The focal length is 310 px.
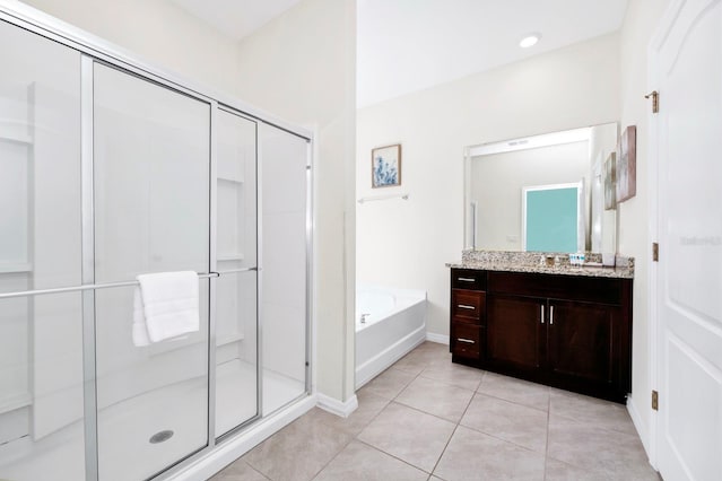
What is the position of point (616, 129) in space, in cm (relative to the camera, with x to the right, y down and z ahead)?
(199, -86, 241)

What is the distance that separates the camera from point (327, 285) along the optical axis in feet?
6.71

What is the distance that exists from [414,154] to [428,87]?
0.70 meters

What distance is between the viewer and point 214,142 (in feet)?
5.14

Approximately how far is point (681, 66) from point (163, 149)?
2431 mm

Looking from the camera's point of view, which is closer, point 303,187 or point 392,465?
point 392,465

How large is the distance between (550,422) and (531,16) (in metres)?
2.77

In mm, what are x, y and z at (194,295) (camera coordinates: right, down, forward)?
(-773, 255, 1447)

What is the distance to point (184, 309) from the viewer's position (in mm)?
1408

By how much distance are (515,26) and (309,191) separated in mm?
2049

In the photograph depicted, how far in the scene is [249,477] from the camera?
1440 mm

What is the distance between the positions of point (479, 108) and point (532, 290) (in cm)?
181

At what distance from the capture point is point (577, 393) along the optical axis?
7.14 ft

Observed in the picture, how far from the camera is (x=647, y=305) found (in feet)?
5.22

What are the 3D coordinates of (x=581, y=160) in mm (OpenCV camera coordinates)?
(1842, -665, 2596)

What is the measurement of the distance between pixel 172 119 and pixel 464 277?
231 centimetres

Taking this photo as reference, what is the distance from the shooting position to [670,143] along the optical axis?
4.45ft

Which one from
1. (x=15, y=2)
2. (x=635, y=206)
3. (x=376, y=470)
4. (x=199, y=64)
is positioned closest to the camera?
(x=15, y=2)

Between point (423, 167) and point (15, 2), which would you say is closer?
point (15, 2)

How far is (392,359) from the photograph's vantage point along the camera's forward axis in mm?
2730

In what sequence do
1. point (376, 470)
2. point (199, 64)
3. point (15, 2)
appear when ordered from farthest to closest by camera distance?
point (199, 64)
point (376, 470)
point (15, 2)

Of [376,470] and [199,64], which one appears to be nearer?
[376,470]

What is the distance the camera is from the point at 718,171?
38.9 inches
